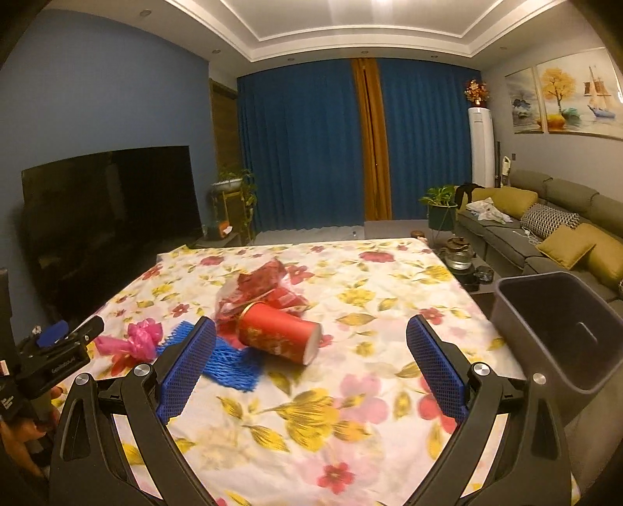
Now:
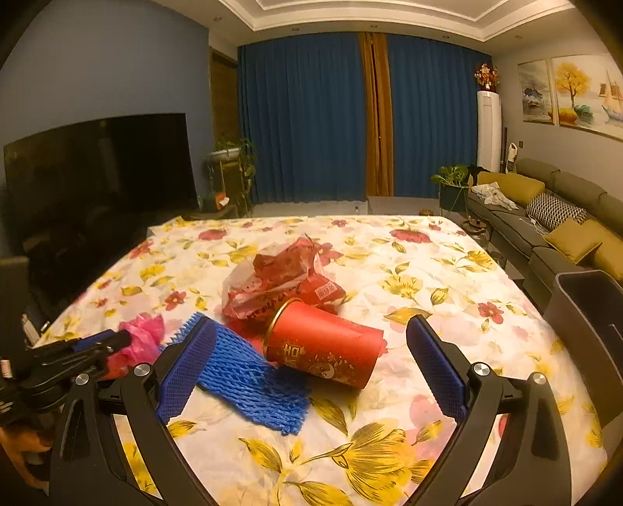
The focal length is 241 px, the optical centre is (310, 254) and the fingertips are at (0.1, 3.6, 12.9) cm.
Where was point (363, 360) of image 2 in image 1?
[300, 340]
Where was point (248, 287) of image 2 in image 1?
[233, 297]
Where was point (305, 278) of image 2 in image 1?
[273, 290]
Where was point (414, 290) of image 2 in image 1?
[366, 300]
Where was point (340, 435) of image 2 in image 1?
[285, 396]
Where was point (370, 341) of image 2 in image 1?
[305, 329]
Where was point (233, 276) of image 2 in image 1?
[223, 290]
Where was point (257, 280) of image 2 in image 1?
[239, 292]
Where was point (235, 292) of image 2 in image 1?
[224, 301]
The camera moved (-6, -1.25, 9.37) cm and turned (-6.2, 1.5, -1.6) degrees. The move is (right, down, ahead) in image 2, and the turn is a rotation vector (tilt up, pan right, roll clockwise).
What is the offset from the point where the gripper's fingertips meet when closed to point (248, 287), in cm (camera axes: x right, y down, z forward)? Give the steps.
In image 1: (233, 297)
Lens distortion: too large to triangulate
Depth ≈ 26.5 cm
Right of the camera ≈ -7.0 cm
Down from the camera ≈ 3.7 cm
From the fingertips = (right, down, depth) − fingertips = (-7.0, 3.7, 26.5) − (0.1, 3.6, 12.9) = (-7.1, 0.1, 13.6) cm
Is that point where the fingertips would close? no
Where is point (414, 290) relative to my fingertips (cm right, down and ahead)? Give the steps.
In image 1: (366, 300)
Lens distortion: too large to triangulate
Depth ≈ 30.0 cm
Right of the camera ≈ 14.0 cm
Down from the camera ≈ 4.9 cm
From the fingertips = (right, down, depth) − fingertips = (14.0, 4.9, 30.0) − (0.1, 3.6, 12.9) = (13.9, 1.3, 17.1) cm
Is that point where the fingertips would close? no
